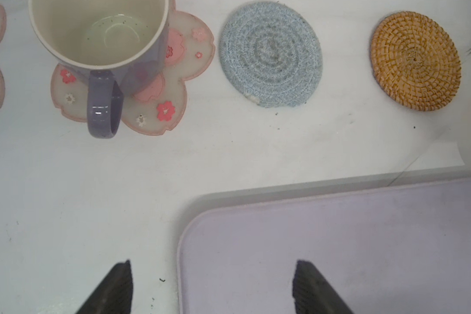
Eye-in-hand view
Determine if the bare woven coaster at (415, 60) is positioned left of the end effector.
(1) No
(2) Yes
(1)
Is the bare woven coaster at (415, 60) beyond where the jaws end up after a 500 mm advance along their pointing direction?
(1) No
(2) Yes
(1)
